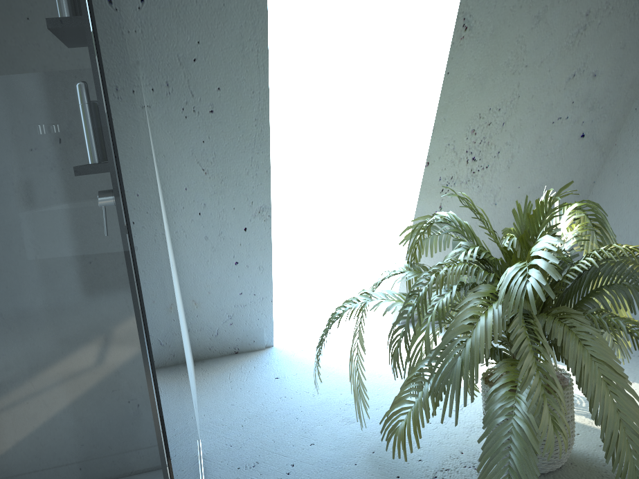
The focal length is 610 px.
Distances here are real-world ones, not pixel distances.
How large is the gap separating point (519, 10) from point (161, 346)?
1780 mm

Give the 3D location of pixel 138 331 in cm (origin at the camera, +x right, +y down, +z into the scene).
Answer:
(-25, 13, 86)

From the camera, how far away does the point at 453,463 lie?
1.96 m

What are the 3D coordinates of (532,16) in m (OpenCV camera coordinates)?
(0.77, -0.80, 2.21)

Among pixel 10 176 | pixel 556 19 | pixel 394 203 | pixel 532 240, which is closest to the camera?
pixel 10 176

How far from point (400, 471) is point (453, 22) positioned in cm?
153

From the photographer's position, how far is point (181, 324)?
225 cm

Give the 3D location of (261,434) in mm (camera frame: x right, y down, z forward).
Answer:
(-219, 735, 2310)

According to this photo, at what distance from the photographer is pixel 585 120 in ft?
8.69

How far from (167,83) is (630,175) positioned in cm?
203

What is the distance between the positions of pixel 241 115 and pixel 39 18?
146 centimetres

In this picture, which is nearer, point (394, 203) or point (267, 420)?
point (267, 420)

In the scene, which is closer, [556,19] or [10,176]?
[10,176]

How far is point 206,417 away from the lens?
8.22 feet

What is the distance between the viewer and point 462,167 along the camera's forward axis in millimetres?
2663

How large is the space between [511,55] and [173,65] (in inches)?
48.8

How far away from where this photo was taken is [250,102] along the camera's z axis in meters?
2.17

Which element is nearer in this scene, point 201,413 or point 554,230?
point 554,230

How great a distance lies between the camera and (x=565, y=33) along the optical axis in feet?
7.54

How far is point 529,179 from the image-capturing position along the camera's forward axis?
9.28 feet

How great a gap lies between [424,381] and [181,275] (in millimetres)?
1417

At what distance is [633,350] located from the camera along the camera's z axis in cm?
267

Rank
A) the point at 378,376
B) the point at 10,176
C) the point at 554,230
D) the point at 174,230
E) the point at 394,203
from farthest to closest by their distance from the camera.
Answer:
the point at 394,203, the point at 378,376, the point at 174,230, the point at 554,230, the point at 10,176
